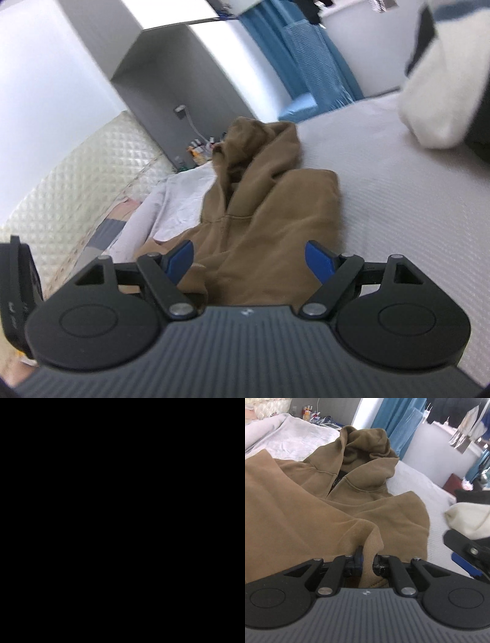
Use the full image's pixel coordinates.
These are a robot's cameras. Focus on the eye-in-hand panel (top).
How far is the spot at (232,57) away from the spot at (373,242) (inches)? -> 63.3
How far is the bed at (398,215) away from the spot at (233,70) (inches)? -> 58.5
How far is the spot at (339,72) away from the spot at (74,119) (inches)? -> 80.3
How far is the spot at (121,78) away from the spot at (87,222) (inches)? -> 38.5
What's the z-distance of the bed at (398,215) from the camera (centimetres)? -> 25.0
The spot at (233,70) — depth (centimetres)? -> 140.4
